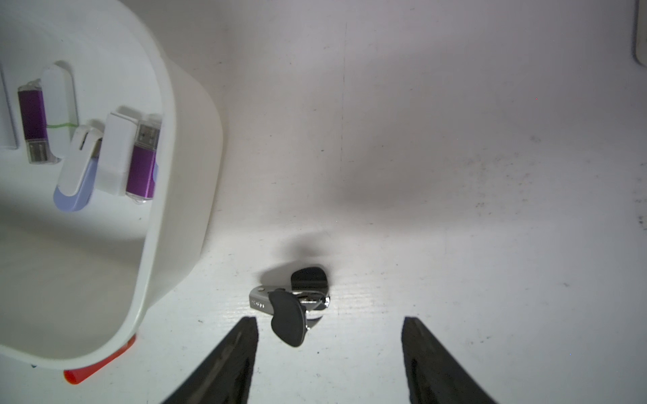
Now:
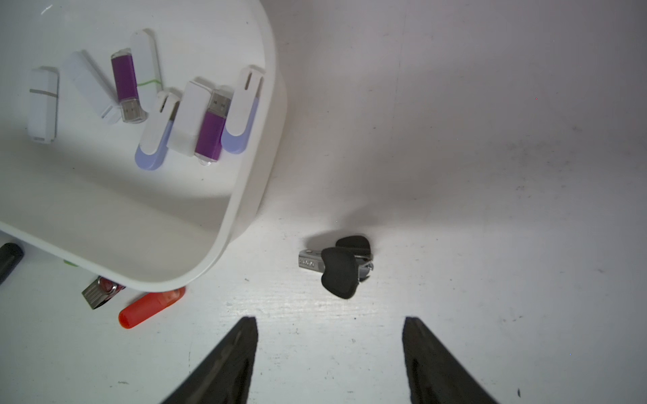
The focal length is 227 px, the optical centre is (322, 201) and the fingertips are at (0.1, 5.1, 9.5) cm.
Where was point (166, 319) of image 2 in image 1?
[118, 369]
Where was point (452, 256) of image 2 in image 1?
[414, 281]
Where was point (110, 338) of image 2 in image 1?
[60, 393]
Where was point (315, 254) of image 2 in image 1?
[266, 294]
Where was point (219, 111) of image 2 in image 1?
[148, 144]
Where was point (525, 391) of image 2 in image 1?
out of view
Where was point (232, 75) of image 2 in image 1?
[157, 103]
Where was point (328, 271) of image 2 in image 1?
[276, 317]
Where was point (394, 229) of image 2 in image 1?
[352, 257]
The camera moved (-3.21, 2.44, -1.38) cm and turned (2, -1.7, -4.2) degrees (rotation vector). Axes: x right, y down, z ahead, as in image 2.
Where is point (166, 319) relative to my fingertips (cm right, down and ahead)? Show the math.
Same point in image 1: (118, 369)
Lens distortion: small
With the camera's turn undone = (118, 369) rotated by (-2, 1.7, 4.2) degrees = (113, 361)
Shift in x = 113 - 166 = -53 px
Pixels from centre = 113 - 322 = -209 px
Depth = (focal length * move right - pixels from centre * move ahead) / shift = (227 * (-3.21) - (-209) * (-1.38)) / (-53) = (-728.67 - 288.42) / (-53) = -1017.09 / (-53) = 19.2 cm
Right of the camera ≈ -13.2 cm
Down from the camera ≈ 9.4 cm
From the fingertips = (right, down, depth) - fingertips = (-13.2, 9.4, 19.2) - (0.1, 5.1, 9.5) = (-13.3, 4.3, 9.7) cm
Between the fingers? no
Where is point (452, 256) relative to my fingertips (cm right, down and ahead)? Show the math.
Same point in image 1: (414, 281)
Lens distortion: small
With the camera's turn undone = (414, 281) rotated by (-2, 1.7, 4.2) degrees = (417, 298)
Shift in y = 298 - 256 = 42 px
Pixels from centre = 298 - 201 = 97 px
Depth = (focal length * move down - pixels from centre * move ahead) / shift = (227 * 2.44 - 97 * (-1.38)) / 42 = (553.88 - (-133.86)) / 42 = 687.74 / 42 = 16.4 cm
Right of the camera ≈ 9.4 cm
Down from the camera ≈ 3.7 cm
From the fingertips = (right, down, depth) - fingertips = (9.4, 3.7, 16.4) - (0.1, 5.1, 9.5) = (9.3, -1.4, 6.9) cm
Between the fingers? no
